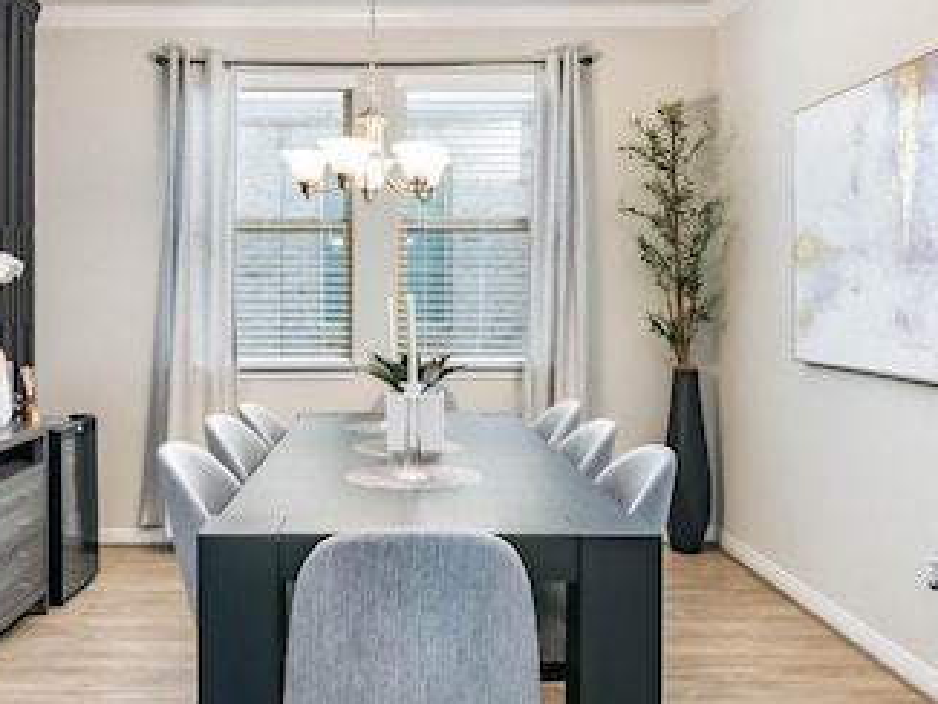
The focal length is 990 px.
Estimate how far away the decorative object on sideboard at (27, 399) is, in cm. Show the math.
Endpoints: (25, 364), (27, 427)
Physical size ≈ 25.8 cm
Size in the image = √((27 - 25)² + (427 - 364)²) = 63 px
Depth = focal length × physical size / size in the image = 990 × 25.8 / 63 = 405.4 cm
